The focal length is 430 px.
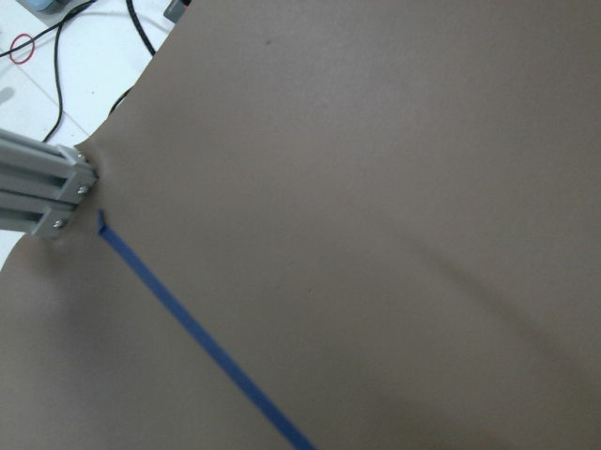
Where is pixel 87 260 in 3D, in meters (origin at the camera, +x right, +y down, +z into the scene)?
(-0.168, 0.029, 0.341)

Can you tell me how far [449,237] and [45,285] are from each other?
0.313 metres

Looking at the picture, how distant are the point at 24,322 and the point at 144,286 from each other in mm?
121

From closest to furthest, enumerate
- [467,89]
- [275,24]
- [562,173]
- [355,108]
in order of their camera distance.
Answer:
[562,173] → [467,89] → [355,108] → [275,24]

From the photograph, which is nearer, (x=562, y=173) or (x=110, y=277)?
(x=562, y=173)

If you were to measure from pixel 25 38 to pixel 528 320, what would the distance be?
0.640 meters

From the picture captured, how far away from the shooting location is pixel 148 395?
0.309m

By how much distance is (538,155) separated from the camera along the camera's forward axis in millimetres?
246

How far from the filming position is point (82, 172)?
1.065ft

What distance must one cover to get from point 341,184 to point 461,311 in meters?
0.106

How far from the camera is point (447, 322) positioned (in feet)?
0.815

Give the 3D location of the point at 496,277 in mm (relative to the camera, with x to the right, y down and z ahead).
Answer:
(109, 31, 243)

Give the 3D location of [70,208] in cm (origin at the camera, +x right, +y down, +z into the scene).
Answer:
(-18.1, -1.2, 33.9)

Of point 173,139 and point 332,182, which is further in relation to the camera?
point 173,139

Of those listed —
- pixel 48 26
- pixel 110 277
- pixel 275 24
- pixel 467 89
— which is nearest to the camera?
pixel 467 89

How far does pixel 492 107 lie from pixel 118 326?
297 millimetres

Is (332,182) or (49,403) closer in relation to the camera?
(332,182)

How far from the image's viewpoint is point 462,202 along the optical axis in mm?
256

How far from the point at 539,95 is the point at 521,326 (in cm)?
13.2

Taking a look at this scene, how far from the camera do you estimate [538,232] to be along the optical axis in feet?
0.789

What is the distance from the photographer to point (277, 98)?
305mm

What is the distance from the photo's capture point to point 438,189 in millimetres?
261

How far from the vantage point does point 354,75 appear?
0.288 m
